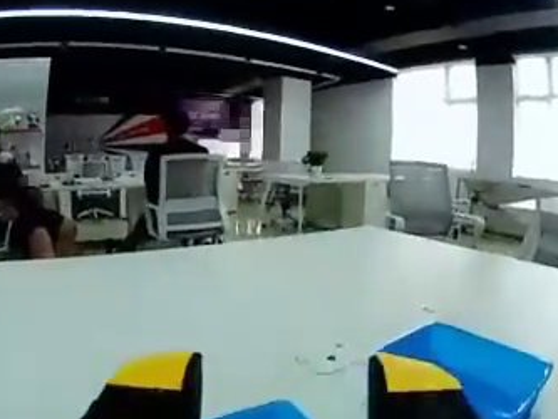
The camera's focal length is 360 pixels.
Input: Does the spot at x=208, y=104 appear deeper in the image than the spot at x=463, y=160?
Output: No.
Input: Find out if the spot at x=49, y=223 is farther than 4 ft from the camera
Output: Yes.
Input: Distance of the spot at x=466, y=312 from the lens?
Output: 1.7 ft.
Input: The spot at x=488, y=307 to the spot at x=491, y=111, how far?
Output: 14.8 ft.
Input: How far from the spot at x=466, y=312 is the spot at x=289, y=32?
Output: 13.6 ft.
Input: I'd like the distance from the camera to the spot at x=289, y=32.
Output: 12.9 ft.
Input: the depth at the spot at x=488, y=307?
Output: 1.7 ft.
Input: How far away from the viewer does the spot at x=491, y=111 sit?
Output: 13.1 ft.
